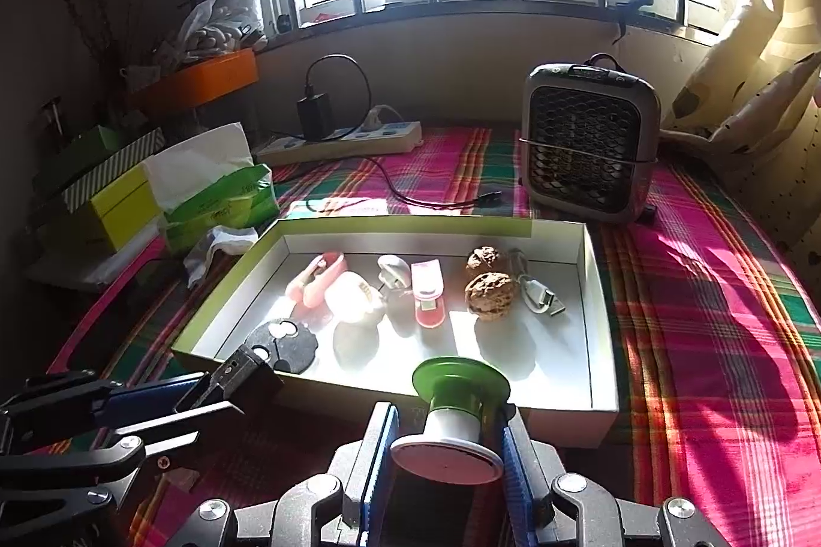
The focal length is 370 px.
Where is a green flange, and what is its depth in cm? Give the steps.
Position in the image: (445, 382)
Endpoints: (413, 377), (509, 395)
Apparent size = √((509 - 413)² + (395 - 377)²) = 98 px
Physical size ≈ 3.1 cm
Depth = focal length · physical size / apparent size = 370 · 3.1 / 98 = 11.7 cm
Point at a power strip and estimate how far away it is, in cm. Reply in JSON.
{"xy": [399, 136], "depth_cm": 44.1}
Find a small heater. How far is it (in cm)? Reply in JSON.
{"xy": [589, 131], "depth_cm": 24.5}
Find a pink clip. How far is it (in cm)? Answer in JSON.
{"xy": [426, 274], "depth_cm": 22.3}
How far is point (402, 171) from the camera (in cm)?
40.0
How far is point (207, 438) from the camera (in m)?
0.109
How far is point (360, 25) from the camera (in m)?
0.481
